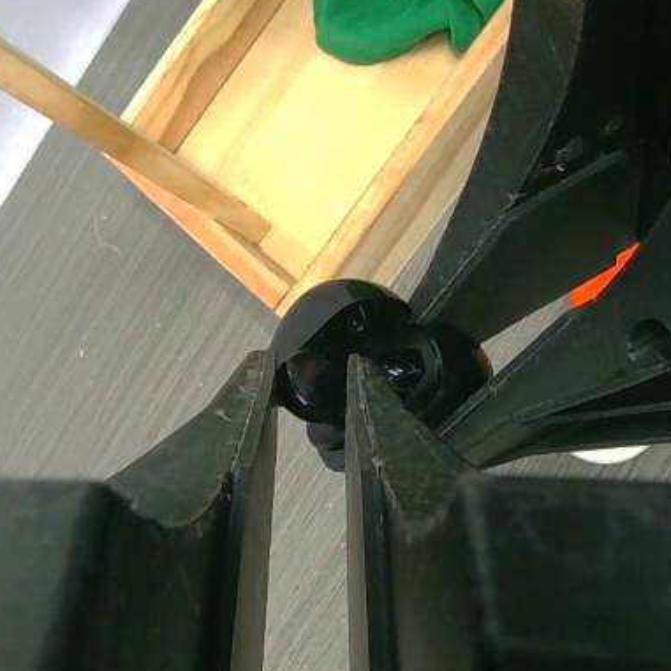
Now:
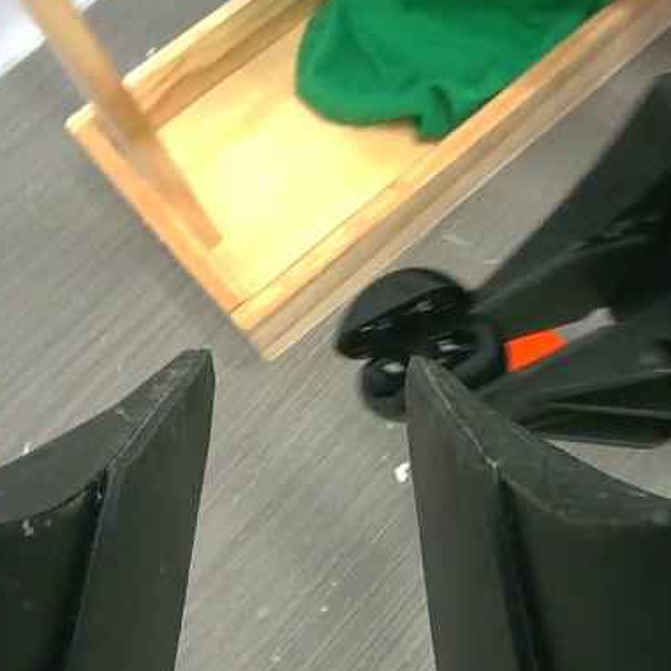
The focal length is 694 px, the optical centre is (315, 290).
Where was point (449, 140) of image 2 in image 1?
[475, 46]
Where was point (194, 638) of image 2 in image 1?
[313, 657]
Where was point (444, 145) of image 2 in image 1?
[470, 54]
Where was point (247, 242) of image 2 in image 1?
[296, 222]
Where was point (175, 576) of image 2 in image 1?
on the gripper
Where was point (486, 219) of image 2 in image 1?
hidden
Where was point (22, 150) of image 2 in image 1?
[84, 185]
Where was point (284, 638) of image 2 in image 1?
hidden
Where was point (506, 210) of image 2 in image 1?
hidden
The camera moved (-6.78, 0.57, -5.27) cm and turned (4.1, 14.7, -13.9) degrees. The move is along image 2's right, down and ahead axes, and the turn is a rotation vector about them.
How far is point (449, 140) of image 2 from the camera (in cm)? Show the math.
Same point in image 1: (475, 46)
Lens distortion: small
With the camera's turn undone = (475, 46) rotated by (-4.1, -14.7, 13.9) degrees = (339, 129)
Parallax in x = 339 - 449 = -110 px
Pixels from centre = 339 - 315 = 24 px
Depth = (focal length * move right - pixels from centre * move ahead) / parallax = (694 * (-6.78) - 24 * (-5.27)) / (-110) = (-4705.32 - (-126.48)) / (-110) = -4578.84 / (-110) = 41.6 cm
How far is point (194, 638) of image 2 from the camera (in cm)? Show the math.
Same point in image 1: (313, 657)
Lens distortion: small
With the camera's turn undone = (313, 657) rotated by (-4.1, -14.7, 13.9) degrees = (23, 709)
Parallax in x = 23 - 194 = -171 px
Pixels from centre = 23 - 315 = -292 px
Depth = (focal length * move right - pixels from centre * move ahead) / parallax = (694 * (-6.78) - (-292) * (-5.27)) / (-171) = (-4705.32 - 1538.84) / (-171) = -6244.16 / (-171) = 36.5 cm
